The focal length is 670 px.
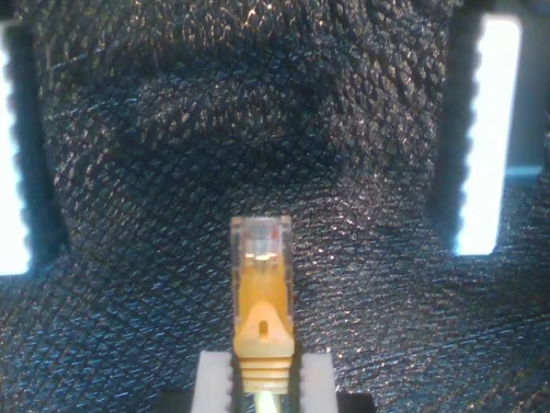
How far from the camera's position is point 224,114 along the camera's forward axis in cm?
45.5

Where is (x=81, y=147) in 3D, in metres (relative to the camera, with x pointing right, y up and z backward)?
(-0.130, 0.040, -0.452)

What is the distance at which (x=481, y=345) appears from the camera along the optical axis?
0.440 meters

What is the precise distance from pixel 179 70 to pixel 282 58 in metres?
0.070

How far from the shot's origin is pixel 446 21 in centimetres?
46.1

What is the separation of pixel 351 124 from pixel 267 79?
0.211 feet

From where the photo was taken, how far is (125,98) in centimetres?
45.4

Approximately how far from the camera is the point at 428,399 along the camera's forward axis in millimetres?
434

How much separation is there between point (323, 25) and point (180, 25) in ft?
0.320

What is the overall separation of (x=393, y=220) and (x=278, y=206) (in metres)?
0.078

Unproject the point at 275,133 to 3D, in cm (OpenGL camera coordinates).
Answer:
(0.0, 5.0, -45.5)

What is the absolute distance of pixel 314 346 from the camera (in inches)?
17.34

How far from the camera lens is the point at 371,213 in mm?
452

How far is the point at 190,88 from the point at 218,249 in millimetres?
111

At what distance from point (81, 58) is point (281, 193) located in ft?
0.533

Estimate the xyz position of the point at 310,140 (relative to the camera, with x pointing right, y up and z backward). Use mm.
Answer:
(24, 45, -455)

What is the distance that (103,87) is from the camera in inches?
17.90

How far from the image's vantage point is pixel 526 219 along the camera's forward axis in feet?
1.483
